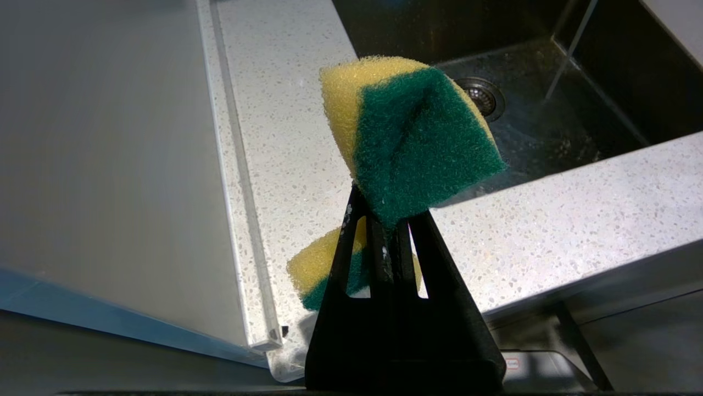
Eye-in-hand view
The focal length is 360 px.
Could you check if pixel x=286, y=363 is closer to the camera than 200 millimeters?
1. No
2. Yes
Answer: 1
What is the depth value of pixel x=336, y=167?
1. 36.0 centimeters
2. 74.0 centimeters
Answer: 1
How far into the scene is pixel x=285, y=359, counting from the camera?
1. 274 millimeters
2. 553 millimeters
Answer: 1
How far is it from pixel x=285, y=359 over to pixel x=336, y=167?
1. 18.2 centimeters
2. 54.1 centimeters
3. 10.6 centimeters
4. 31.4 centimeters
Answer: 1
